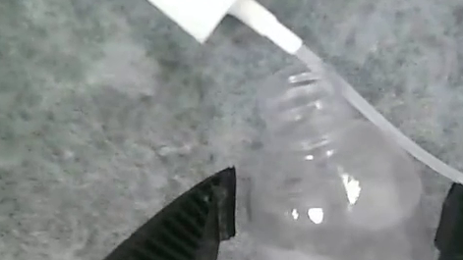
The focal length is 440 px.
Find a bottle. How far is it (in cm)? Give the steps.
Location: (336, 224)
Opposite edges: (248, 208), (419, 208)
Span in pixels = 419 − 248 = 171 px
Physical span ≈ 5.2 cm
Distance from the camera = focal length × physical span / span in pixels = 440 × 5.2 / 171 = 13.4 cm
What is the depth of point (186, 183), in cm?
13.4
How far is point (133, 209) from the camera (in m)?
0.14
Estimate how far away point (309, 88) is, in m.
0.12
